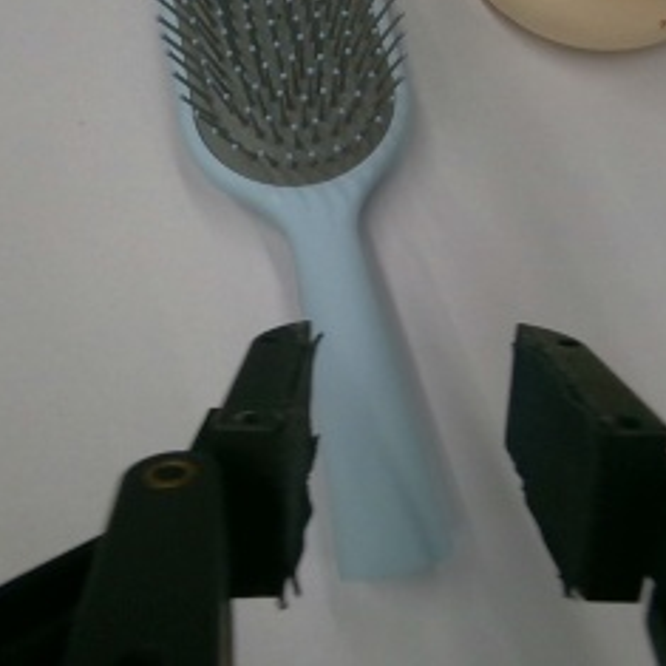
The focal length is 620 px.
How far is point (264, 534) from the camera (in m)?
0.075
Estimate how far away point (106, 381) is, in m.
0.188
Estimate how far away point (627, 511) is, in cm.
7.1
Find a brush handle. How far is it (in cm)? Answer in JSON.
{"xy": [389, 503], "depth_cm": 17.3}
